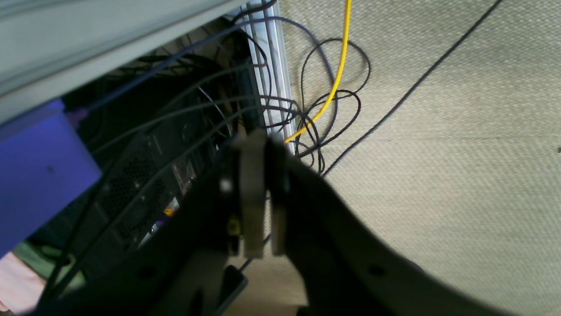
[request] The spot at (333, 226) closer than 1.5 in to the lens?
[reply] No.
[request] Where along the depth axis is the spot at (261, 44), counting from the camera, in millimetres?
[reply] 460 mm.
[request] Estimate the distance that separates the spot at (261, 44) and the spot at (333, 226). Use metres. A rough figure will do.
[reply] 0.44 m.
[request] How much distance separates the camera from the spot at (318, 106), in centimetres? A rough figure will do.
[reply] 57 cm.
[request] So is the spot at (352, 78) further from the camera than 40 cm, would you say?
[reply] Yes.
